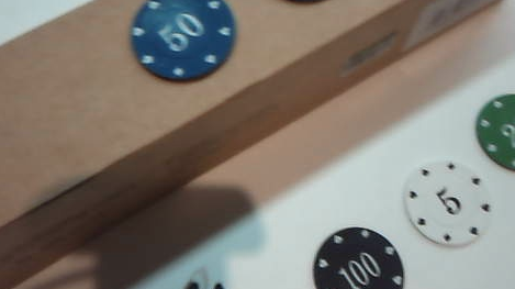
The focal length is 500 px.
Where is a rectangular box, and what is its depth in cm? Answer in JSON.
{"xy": [31, 146], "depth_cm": 17.0}
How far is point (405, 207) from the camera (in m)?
0.228
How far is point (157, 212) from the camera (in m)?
0.228
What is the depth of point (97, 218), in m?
0.204
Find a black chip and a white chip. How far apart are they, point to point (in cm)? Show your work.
Black chip: at (358, 270), depth ≈ 21.8 cm
White chip: at (446, 197), depth ≈ 22.8 cm
Offset across the image ≈ 5.2 cm
Depth offset = 22.8 - 21.8 = 1.0 cm
Total distance = √(offset across the image² + depth offset²) = √(5.2² + 1.0²) = 5.3 cm
